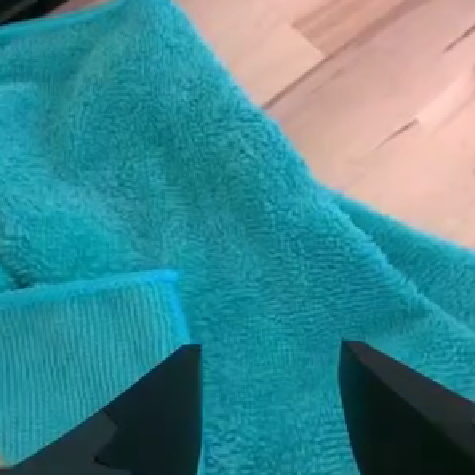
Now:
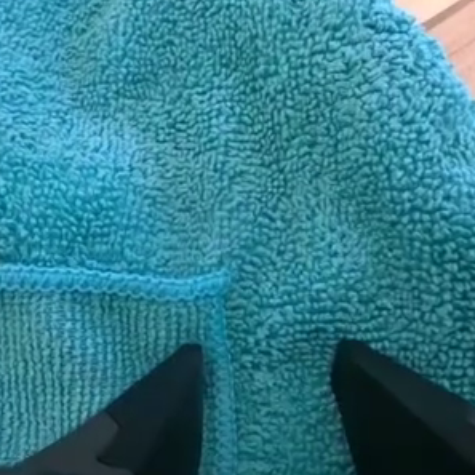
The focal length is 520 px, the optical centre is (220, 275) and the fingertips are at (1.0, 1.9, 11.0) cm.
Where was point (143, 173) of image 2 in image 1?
[109, 218]
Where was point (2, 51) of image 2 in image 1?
[0, 145]
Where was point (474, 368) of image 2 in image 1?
[325, 307]
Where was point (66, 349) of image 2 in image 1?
[78, 334]
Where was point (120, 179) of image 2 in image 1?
[97, 223]
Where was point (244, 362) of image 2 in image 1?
[195, 326]
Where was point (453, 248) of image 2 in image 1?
[301, 241]
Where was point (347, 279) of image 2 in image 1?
[246, 269]
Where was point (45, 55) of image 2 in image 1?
[26, 143]
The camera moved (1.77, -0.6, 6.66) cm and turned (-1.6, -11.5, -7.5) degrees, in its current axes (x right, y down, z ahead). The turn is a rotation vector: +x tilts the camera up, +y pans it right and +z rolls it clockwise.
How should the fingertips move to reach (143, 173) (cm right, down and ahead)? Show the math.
Same point in image 1: (109, 218)
Lens distortion: small
Without the rotation = (109, 218) rotated by (1.6, 11.5, 7.5) degrees = (224, 198)
Disparity in x = 224 - 143 = 81 px
Pixels from centre = 224 - 220 = 4 px
Depth = (focal length × move right - pixels from centre × move ahead) / disparity = (520 × 1.77 - 4 × 6.66) / 81 = (920.4 - 26.64) / 81 = 893.76 / 81 = 11.0 cm
Right of the camera = (x - centre x) × depth / focal length = (143 - 220) × 11.0 / 520 = -1.6 cm
Down from the camera = (y - centre y) × depth / focal length = (173 - 275) × 11.0 / 520 = -2.2 cm
Offset = (right, down, depth) - fingertips = (-1.6, -2.2, 11.0) - (1.0, 1.9, 11.0) = (-2.6, -4.1, 0.0) cm
Between the fingers? no
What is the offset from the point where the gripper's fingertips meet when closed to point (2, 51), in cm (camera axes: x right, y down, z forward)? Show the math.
Same point in image 1: (0, 145)
Lens distortion: small
Without the rotation = (0, 145) rotated by (1.6, 11.5, 7.5) degrees = (132, 118)
Disparity in x = 132 - 2 = 130 px
Pixels from centre = 132 - 220 = -88 px
Depth = (focal length × move right - pixels from centre × move ahead) / disparity = (520 × 1.77 - (-88) × 6.66) / 130 = (920.4 - (-586.08)) / 130 = 1506.48 / 130 = 11.6 cm
Right of the camera = (x - centre x) × depth / focal length = (2 - 220) × 11.6 / 520 = -4.9 cm
Down from the camera = (y - centre y) × depth / focal length = (51 - 275) × 11.6 / 520 = -5.0 cm
Offset = (right, down, depth) - fingertips = (-4.9, -5.0, 11.6) - (1.0, 1.9, 11.0) = (-5.9, -6.9, 0.6) cm
Between the fingers? no
